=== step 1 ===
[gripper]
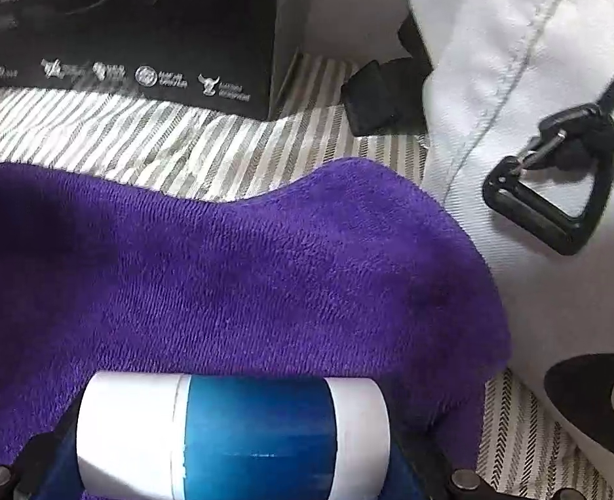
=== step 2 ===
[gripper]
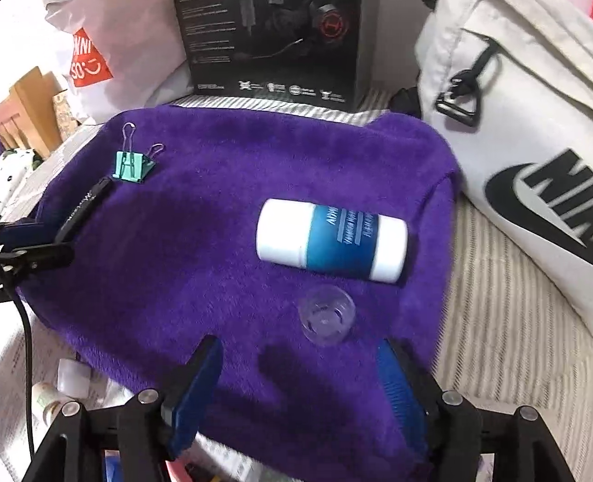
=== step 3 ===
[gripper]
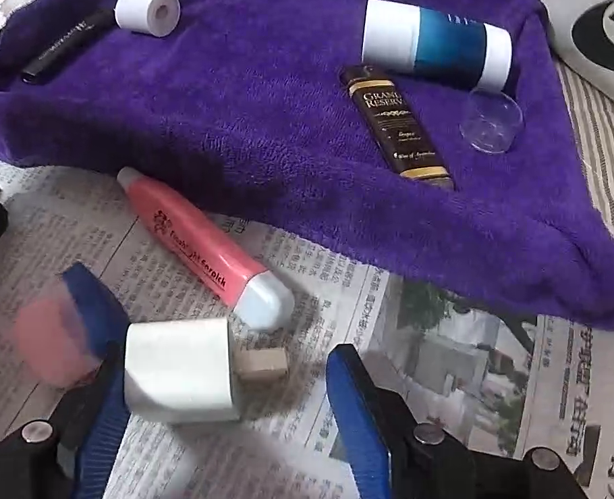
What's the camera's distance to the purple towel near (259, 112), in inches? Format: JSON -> {"answer_in": 7.1}
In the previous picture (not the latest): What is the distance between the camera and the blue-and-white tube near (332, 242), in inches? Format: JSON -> {"answer_in": 5.5}
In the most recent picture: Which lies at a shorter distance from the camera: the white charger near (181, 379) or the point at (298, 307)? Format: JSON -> {"answer": "white charger near (181, 379)"}
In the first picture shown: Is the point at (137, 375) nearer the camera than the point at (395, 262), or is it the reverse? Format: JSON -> {"answer": "point at (137, 375)"}
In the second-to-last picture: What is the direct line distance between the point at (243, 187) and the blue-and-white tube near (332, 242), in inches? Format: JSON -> {"answer_in": 3.9}
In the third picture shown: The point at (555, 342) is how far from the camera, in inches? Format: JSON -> {"answer_in": 5.2}
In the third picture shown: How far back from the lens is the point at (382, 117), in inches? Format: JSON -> {"answer_in": 6.6}
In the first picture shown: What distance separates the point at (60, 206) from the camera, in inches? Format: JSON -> {"answer_in": 4.6}
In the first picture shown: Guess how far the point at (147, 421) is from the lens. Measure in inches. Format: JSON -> {"answer_in": 3.2}
